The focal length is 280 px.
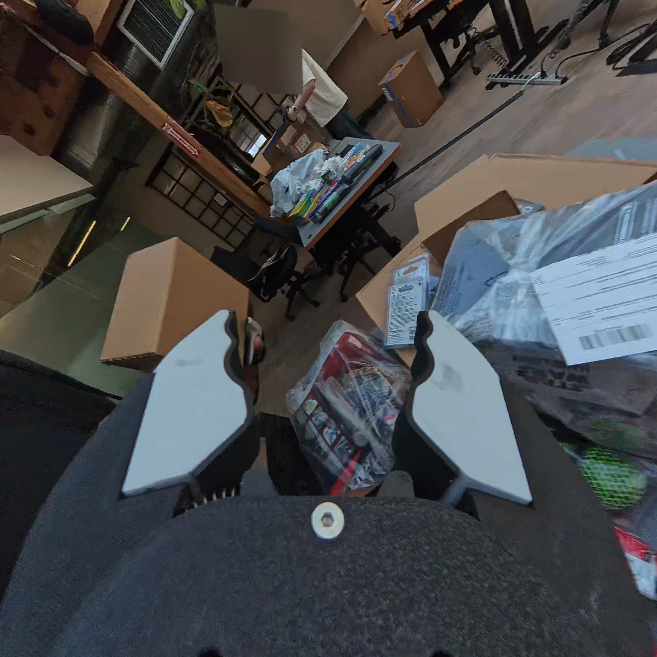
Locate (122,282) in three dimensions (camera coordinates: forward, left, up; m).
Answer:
(0.313, 0.234, 0.052)

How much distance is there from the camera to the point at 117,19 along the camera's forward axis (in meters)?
2.917

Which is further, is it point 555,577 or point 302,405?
point 302,405

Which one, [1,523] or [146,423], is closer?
[146,423]

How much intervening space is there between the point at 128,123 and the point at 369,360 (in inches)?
210.50

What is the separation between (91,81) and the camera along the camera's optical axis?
324.5 cm

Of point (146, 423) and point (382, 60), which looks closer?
point (146, 423)

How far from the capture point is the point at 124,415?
7.2cm

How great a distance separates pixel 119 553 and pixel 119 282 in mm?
3582

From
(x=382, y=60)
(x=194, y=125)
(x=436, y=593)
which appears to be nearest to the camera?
(x=436, y=593)

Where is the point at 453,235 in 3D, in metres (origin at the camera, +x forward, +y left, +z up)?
(0.448, -0.203, 0.152)

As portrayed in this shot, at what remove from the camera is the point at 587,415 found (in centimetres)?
26.2

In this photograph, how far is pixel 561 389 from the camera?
0.255 m

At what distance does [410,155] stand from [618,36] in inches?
61.23

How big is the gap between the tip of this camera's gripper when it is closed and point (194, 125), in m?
5.285

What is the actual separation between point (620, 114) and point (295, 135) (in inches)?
93.30

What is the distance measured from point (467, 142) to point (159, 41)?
3536mm

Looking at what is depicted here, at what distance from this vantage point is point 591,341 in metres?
0.211

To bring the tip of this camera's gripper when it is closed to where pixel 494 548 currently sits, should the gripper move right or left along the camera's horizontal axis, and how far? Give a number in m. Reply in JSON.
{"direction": "right", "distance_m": 0.029}

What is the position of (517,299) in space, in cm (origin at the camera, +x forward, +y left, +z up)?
(26.6, -18.3, 2.8)

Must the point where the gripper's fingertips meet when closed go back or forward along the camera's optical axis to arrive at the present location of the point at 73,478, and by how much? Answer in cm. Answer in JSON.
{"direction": "back", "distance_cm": 8.5}

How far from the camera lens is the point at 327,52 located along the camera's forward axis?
4279 mm

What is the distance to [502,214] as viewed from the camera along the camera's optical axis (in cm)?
41.3

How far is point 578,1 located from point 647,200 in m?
3.619

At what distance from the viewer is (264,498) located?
0.175 feet

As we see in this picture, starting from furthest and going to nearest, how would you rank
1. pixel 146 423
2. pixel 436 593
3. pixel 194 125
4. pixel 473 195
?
pixel 194 125 > pixel 473 195 > pixel 146 423 > pixel 436 593

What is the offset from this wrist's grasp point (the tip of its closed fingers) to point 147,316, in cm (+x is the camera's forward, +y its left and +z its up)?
(13.0, 17.9, 0.3)
